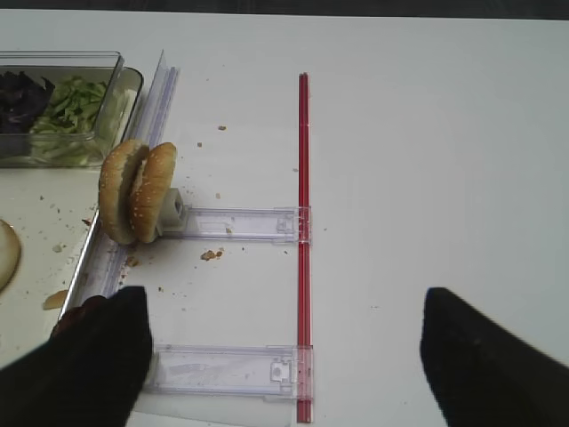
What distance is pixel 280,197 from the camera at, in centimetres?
42.8 centimetres
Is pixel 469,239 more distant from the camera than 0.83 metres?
no
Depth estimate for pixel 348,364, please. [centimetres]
33.2 centimetres
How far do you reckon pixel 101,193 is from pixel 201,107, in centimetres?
20.9 centimetres
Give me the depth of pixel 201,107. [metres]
0.508 metres
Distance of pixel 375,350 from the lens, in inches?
13.3 inches
